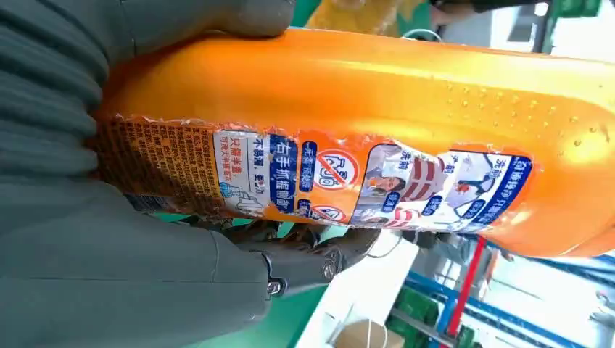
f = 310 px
1. The spot at (494,133): more than 0.04 m from the lens or not?
Yes
2. Looking at this photo, what's the depth of the labelled bottle at (406,109) in m? Reply in plain English.
About 0.098 m.
3. Camera-to-spot at (447,110) range in m? Reply in plain English.
I'd estimate 0.098 m.
4. Along the viewing direction, how far away is the spot at (438,81) in m? Reply in plain English.
It's 0.097 m away.
5. Would you say the spot at (393,31) sits under 0.4 m away from the camera?
No
6. From where this photo was taken, how far away is the spot at (395,113) in m? Reply in plain English.
Looks like 0.098 m.
7. In terms of distance to the camera, which is greater: the spot at (377,112) or the spot at (314,17)? Reply in plain English.
The spot at (314,17).
